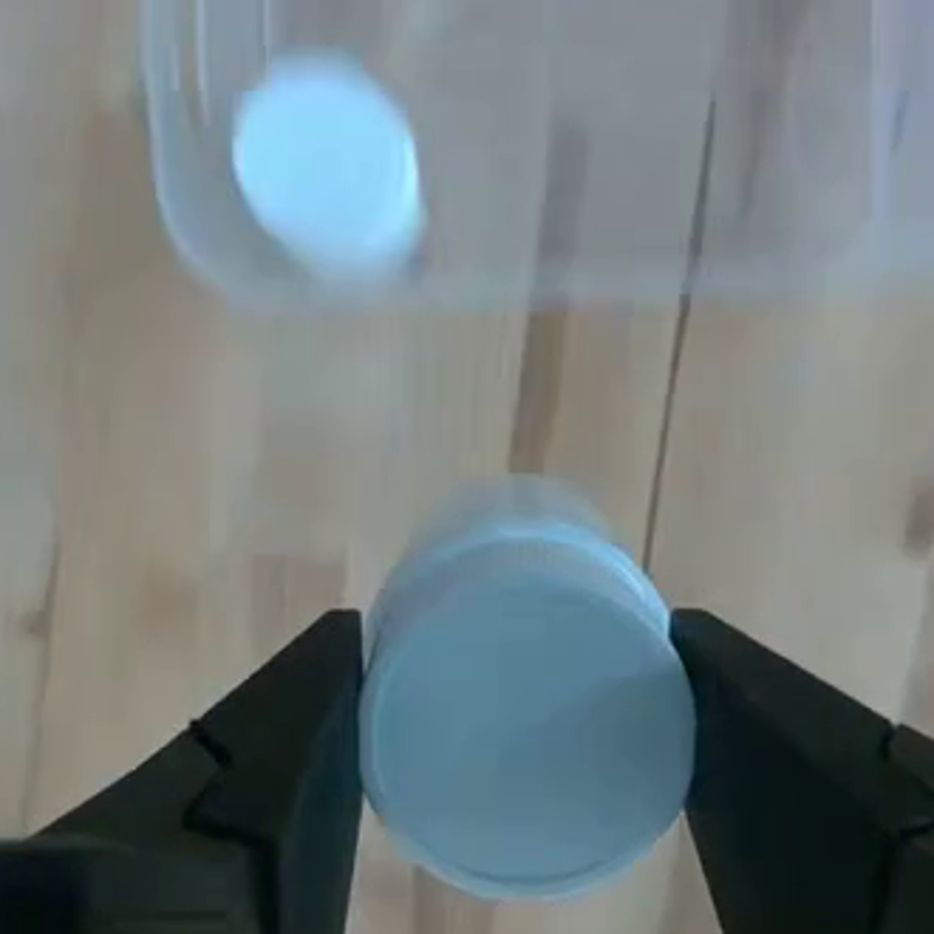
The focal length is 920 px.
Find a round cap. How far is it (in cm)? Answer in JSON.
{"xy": [324, 142], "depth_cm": 19.1}
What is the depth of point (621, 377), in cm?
27.4
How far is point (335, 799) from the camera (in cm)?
8.2
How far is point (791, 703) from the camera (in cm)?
8.1
